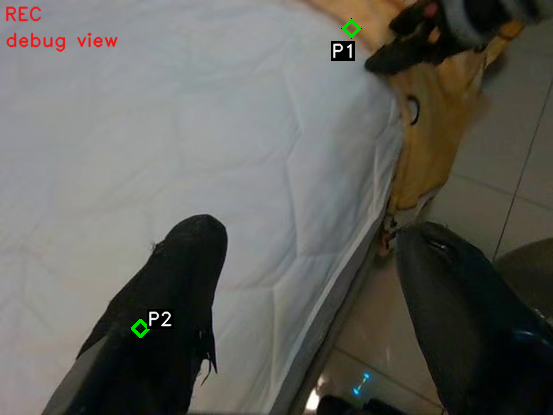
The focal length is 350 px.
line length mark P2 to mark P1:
411 mm
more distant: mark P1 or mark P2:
Mark P1
